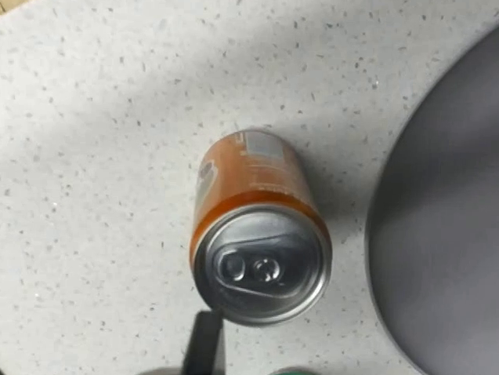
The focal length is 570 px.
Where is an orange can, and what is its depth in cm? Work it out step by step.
Location: (260, 245)
Endpoints: (190, 254), (314, 205)
Apparent size = sqrt((314 - 190)^2 + (254 - 205)^2) = 133 px
True size: about 5.1 cm
Depth = focal length * true size / apparent size = 570 * 5.1 / 133 = 21.9 cm
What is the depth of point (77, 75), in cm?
28.1
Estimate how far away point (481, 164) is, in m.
0.31
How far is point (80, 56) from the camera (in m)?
0.28
